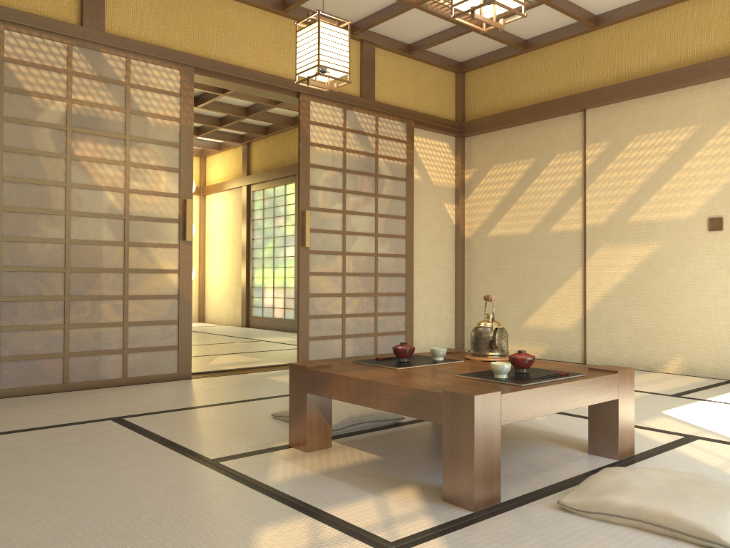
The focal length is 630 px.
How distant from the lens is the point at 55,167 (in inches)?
157

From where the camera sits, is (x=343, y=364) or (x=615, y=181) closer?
(x=343, y=364)

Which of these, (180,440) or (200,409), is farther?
(200,409)

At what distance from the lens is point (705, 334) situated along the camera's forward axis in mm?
4781

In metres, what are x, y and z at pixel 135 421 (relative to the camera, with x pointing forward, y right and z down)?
(3.13, -1.13, 0.73)

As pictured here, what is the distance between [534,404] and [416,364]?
2.11ft

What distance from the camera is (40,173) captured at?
3936 millimetres

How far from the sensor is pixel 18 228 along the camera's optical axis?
3.85 metres

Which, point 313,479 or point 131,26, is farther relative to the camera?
point 131,26

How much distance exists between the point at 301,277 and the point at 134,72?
1962mm

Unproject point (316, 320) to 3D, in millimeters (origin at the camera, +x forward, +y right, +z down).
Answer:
(5306, -404, 392)

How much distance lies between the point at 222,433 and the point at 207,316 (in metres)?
8.38

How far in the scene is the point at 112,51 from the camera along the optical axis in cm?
422

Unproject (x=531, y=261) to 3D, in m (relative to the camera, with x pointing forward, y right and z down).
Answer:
(6.00, 1.58, -0.12)

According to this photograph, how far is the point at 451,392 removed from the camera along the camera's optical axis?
1.97 metres

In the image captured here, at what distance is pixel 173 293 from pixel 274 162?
524cm

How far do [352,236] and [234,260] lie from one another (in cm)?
512

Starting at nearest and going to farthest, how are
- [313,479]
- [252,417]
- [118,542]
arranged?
[118,542] → [313,479] → [252,417]

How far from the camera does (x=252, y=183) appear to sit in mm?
9758

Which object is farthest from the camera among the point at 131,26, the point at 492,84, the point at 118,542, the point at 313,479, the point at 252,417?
the point at 492,84

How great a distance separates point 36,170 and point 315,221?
214 centimetres

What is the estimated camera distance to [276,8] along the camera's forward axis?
5110 millimetres

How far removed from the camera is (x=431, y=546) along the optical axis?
1.65m
